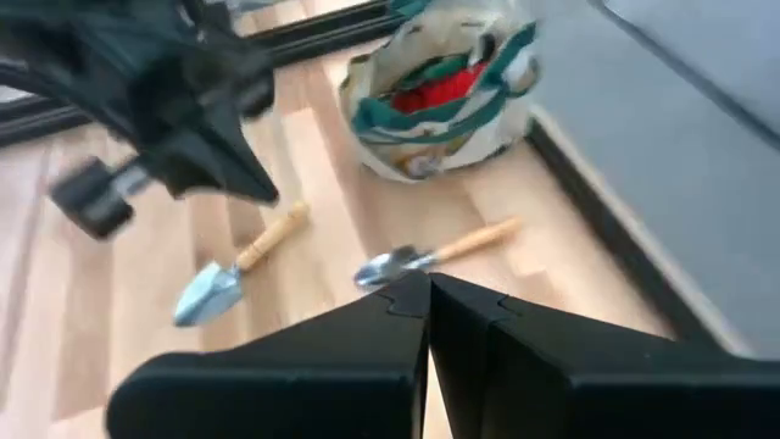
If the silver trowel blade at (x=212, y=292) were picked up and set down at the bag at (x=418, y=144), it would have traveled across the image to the right.
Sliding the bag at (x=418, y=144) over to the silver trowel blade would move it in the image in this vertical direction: down.
